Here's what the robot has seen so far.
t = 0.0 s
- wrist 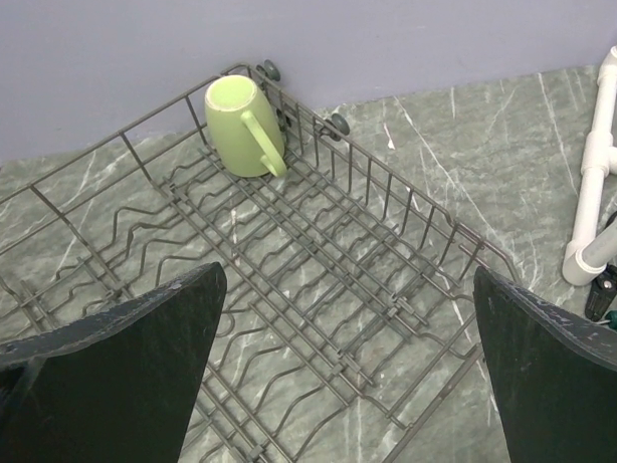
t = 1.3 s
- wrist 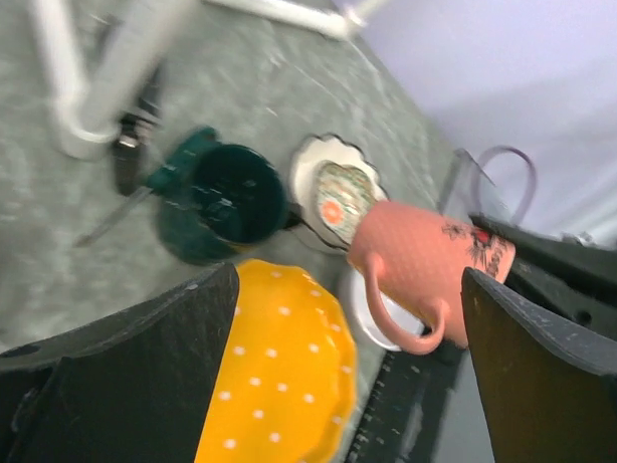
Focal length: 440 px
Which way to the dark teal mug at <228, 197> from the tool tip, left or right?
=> Left
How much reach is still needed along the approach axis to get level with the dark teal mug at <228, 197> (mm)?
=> Roughly 196 mm
